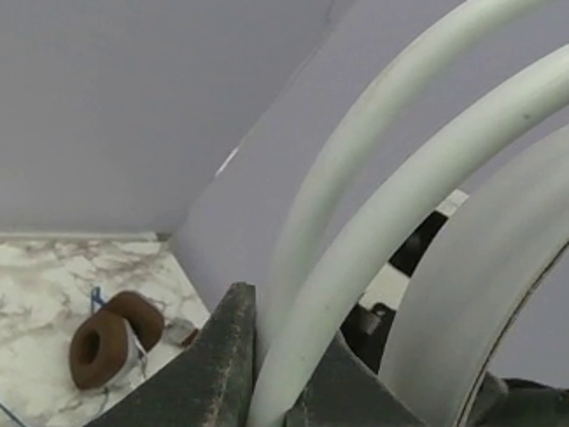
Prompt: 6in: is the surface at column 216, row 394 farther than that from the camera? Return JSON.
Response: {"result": false}

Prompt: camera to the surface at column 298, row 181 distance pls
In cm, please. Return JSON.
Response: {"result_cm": 100.0}

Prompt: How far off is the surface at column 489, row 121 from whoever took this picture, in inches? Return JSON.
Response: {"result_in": 3.6}

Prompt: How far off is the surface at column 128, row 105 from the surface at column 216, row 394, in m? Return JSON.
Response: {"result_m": 0.819}

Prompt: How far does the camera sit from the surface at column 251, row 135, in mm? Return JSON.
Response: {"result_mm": 1052}

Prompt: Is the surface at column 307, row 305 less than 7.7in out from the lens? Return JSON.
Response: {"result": true}

